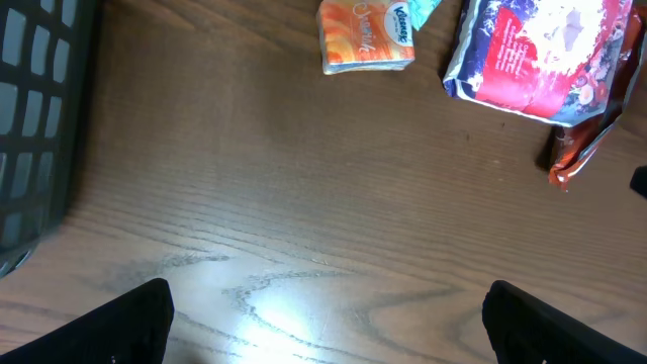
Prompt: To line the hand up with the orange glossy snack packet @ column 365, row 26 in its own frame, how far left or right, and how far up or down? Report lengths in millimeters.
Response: right by 31, then up by 69

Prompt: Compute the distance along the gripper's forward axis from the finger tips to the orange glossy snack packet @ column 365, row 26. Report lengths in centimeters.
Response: 21.3

